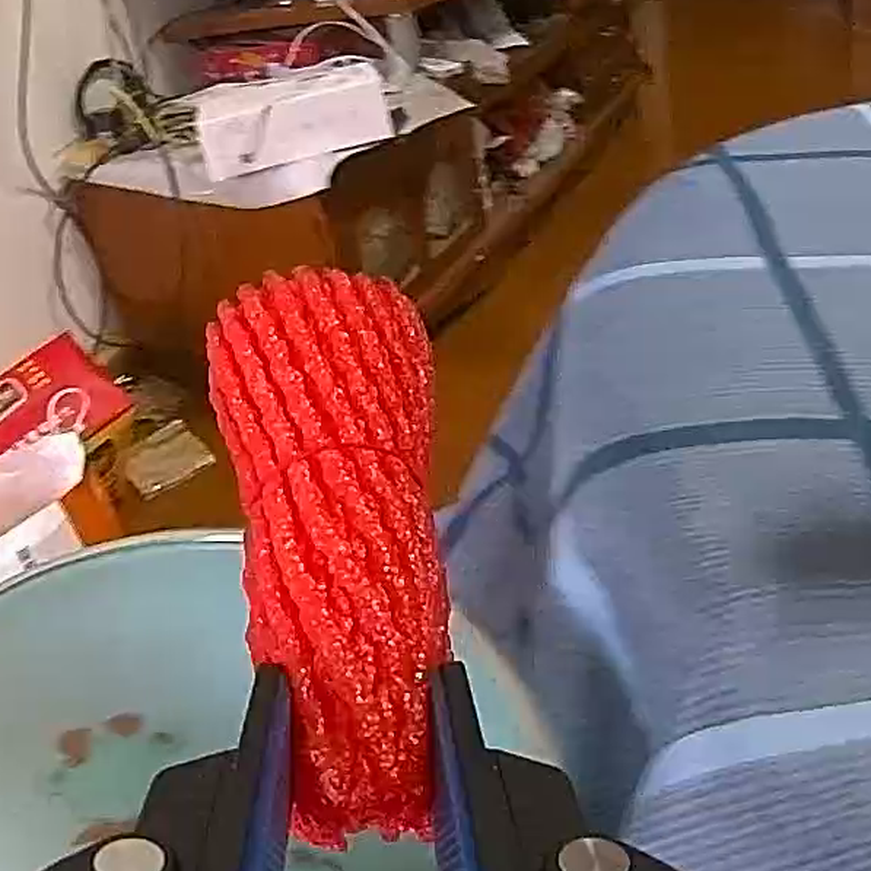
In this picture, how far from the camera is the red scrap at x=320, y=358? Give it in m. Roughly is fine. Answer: Approx. 0.16 meters
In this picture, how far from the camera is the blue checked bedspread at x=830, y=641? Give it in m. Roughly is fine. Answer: Approx. 0.19 meters
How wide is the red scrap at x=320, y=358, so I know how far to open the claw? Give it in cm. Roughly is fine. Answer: Approx. 3 centimeters
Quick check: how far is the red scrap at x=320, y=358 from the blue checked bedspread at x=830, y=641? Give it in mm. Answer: Approx. 135 millimeters
